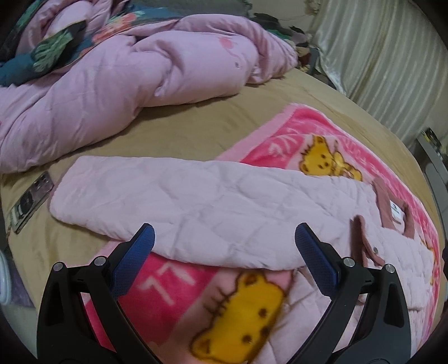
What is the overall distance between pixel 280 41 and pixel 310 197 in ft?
2.67

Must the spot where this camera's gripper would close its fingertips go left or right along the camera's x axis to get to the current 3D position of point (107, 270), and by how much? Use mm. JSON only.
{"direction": "left", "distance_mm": 55}

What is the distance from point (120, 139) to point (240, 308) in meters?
0.39

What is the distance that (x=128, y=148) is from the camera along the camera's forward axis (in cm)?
31.9

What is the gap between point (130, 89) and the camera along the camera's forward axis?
10.13 inches

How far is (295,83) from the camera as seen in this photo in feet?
2.81

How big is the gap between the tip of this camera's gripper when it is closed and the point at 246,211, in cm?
10.0

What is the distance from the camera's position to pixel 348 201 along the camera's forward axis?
272 mm

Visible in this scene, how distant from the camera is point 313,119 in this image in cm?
51.2

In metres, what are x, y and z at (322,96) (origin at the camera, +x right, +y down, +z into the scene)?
(0.596, -0.495, 0.830)

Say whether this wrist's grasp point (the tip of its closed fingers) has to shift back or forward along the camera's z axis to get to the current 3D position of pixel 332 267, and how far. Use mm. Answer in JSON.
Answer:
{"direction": "back", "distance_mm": 68}

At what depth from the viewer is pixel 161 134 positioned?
1.193 ft

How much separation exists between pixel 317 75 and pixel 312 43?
525 millimetres

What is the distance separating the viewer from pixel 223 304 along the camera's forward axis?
169 mm

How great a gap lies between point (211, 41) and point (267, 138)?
0.31 metres

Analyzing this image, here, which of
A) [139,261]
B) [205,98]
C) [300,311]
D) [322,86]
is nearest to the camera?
[139,261]

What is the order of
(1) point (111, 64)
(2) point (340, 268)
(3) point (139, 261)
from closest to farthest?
(2) point (340, 268) < (3) point (139, 261) < (1) point (111, 64)

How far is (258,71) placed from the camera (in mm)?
577

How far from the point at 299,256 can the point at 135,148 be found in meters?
0.35

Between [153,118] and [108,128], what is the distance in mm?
135

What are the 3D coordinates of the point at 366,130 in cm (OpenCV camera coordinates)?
(77.3, -26.1, 67.5)

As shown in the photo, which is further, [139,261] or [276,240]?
[276,240]

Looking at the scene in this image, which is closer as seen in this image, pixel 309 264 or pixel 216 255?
pixel 309 264

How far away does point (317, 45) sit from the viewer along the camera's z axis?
1569mm

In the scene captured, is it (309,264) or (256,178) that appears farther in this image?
(256,178)

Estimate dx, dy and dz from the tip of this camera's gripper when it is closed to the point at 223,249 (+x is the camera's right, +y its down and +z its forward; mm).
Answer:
(0, 45, 53)

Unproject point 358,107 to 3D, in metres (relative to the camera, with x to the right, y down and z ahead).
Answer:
(1.106, -0.584, 1.002)
